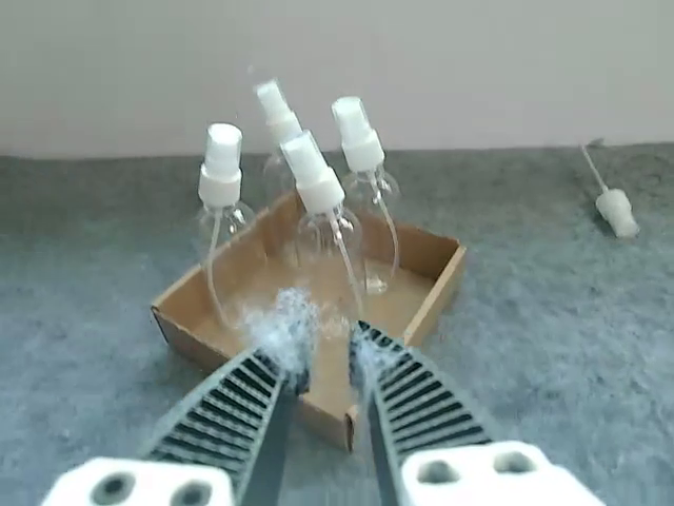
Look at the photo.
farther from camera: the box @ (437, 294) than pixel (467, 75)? no
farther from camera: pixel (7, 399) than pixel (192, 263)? no
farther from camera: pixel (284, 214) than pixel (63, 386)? yes
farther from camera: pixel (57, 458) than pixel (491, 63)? no
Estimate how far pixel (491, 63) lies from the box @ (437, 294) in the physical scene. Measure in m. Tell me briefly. Estimated: 0.266 metres.
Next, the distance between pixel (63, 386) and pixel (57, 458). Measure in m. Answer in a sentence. I'd say 0.049 metres.
